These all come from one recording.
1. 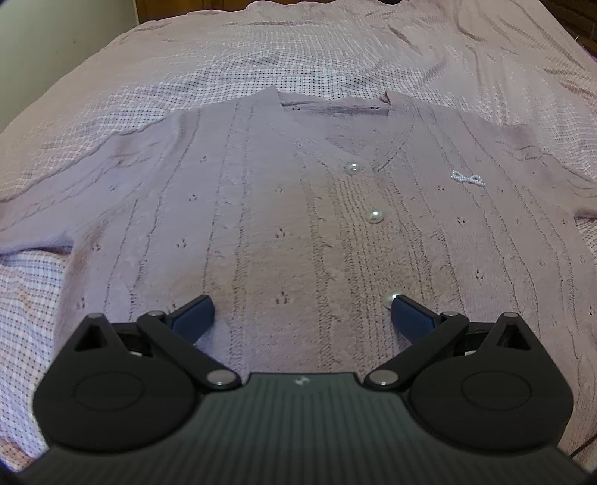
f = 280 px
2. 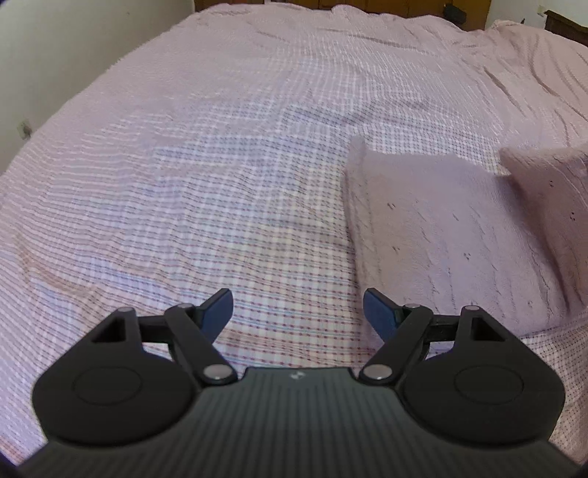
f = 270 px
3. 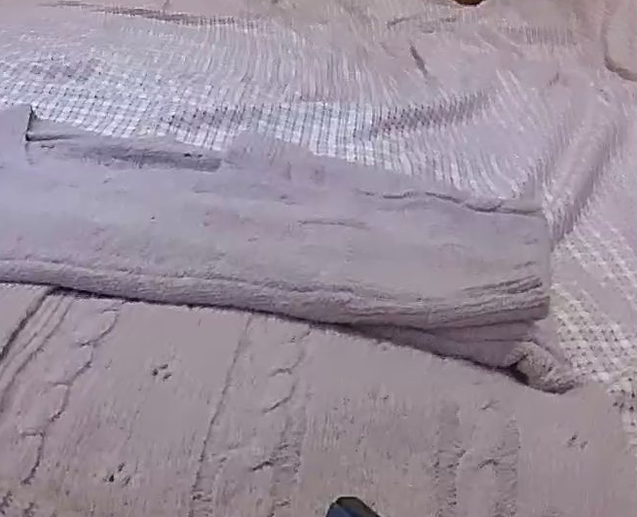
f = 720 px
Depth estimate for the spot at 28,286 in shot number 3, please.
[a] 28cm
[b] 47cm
a

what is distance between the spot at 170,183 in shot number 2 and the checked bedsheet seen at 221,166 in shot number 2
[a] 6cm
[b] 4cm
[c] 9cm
a

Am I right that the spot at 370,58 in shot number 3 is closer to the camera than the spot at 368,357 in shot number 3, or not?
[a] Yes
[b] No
b

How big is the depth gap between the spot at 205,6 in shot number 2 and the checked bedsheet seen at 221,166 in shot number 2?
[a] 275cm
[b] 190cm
b

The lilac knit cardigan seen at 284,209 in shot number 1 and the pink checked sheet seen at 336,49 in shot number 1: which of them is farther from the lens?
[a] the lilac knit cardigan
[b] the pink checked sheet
b

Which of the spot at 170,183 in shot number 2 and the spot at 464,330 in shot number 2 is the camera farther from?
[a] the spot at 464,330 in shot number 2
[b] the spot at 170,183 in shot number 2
b

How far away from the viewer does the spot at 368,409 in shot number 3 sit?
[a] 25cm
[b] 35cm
a

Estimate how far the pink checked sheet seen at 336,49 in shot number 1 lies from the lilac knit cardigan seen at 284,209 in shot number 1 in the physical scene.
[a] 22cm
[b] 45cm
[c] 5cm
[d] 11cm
b

